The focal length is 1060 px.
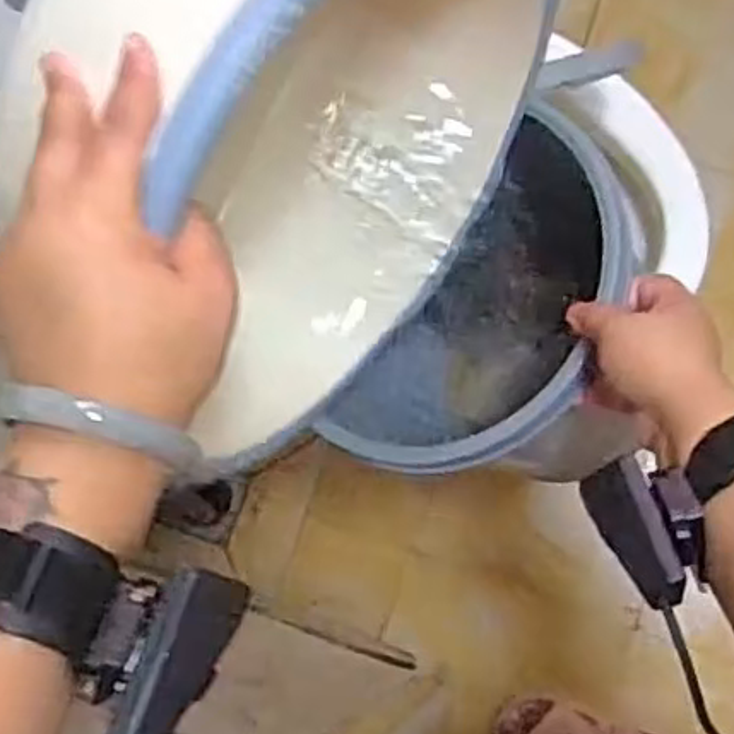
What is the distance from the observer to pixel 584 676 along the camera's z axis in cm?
128.2

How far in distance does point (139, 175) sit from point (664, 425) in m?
0.287

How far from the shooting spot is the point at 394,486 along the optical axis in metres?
1.395

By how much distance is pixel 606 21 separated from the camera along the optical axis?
4.663ft

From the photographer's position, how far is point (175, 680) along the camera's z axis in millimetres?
375

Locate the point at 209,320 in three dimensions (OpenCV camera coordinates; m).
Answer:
(-0.057, -0.017, 0.399)

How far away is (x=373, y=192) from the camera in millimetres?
699

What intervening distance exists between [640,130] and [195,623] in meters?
0.759

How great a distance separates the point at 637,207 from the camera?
100.1 centimetres

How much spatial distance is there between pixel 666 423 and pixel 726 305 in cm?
84.1

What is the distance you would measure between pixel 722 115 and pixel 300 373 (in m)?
0.842

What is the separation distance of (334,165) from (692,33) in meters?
0.836

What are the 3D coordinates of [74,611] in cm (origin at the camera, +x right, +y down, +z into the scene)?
(-9.2, 7.8, 34.7)

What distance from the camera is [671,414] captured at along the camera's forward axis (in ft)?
1.726

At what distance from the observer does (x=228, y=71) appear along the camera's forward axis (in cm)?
38.8

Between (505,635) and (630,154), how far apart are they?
2.091 feet

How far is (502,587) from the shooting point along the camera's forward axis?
133.5cm

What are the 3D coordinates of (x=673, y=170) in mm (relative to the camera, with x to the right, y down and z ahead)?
(291, -186, 989)
